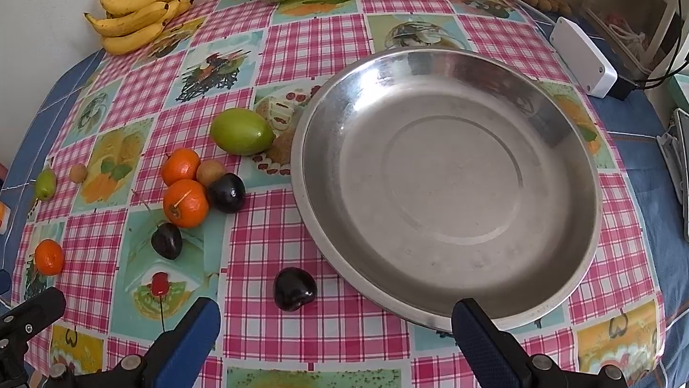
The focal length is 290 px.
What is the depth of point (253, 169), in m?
0.24
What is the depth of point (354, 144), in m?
0.23
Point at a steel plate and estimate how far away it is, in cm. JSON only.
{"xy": [442, 180], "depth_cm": 21.1}
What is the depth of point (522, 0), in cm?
31.3
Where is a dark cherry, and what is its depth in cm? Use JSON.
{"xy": [293, 284], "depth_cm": 17.4}
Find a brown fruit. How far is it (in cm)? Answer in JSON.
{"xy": [211, 169], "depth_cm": 21.6}
